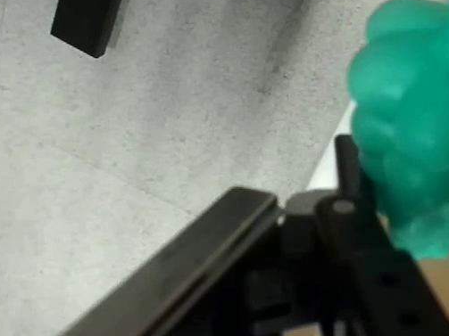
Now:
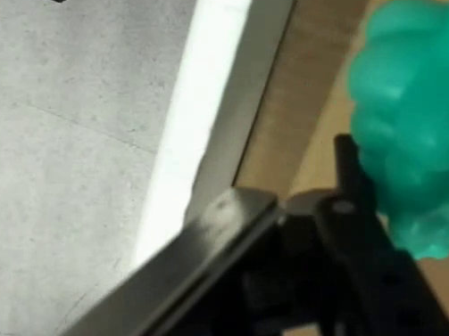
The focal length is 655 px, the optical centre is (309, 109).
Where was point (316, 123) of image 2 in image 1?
hidden
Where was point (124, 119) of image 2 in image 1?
[143, 168]
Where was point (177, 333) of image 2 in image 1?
on the gripper
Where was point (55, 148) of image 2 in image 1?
[74, 188]
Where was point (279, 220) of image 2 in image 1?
on the gripper
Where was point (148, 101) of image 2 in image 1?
[168, 153]
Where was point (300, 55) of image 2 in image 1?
hidden
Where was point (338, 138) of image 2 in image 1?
on the gripper
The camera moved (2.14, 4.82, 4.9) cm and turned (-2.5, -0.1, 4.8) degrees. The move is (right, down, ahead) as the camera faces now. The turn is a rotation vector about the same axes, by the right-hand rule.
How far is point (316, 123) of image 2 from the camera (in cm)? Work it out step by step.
In image 1: hidden, so can't triangulate
Depth ≈ 23.2 cm
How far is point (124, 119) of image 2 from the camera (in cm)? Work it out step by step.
In image 1: (143, 168)
Lens distortion: small
Without the rotation = (143, 168) rotated by (2.5, 0.1, -4.8) degrees = (149, 153)
Disparity in y = 153 - 119 = 34 px
Pixels from centre = 153 - 109 = 44 px
Depth = (focal length × move down - pixels from centre × move ahead) / disparity = (655 × 4.82 - 44 × 4.9) / 34 = (3157.1 - 215.6) / 34 = 2941.5 / 34 = 86.5 cm
